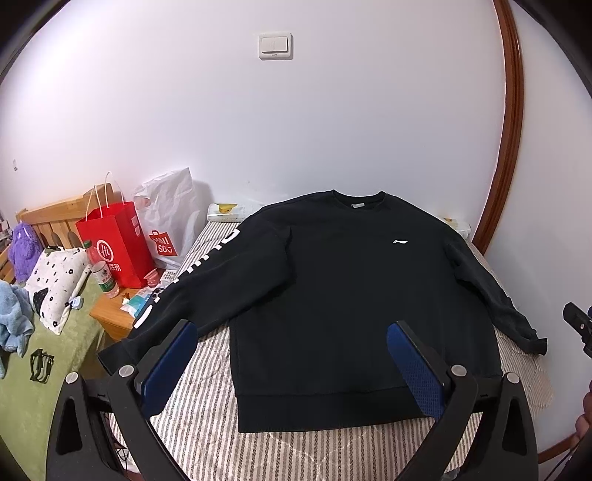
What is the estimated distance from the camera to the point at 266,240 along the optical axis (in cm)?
51.5

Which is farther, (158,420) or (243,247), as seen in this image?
(243,247)

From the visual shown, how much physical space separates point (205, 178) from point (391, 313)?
611mm

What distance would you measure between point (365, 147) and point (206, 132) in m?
0.449

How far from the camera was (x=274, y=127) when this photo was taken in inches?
21.31

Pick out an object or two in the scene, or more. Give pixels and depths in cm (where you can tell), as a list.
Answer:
- white bag [170, 218]: 56.8 cm
- spotted pillow [55, 281]
- red bag [118, 244]: 51.7 cm
- switch [278, 46]
- white wall [332, 111]: 50.7 cm
- bottle [101, 275]: 51.6 cm

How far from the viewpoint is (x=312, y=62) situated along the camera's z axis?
1.416 feet

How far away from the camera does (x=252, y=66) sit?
441 millimetres

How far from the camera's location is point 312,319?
368mm

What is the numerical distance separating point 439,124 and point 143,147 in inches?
35.96

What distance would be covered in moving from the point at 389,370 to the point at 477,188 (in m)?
0.690

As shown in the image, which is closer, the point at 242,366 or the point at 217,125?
the point at 242,366

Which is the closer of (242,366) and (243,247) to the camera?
(242,366)

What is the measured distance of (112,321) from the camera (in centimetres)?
50.1

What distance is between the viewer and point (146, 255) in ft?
2.036

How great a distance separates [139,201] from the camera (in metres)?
0.511

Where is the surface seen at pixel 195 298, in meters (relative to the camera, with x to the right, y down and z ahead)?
(-0.178, 0.081, 0.381)

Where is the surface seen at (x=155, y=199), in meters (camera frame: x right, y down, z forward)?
(-0.372, -0.147, 0.523)
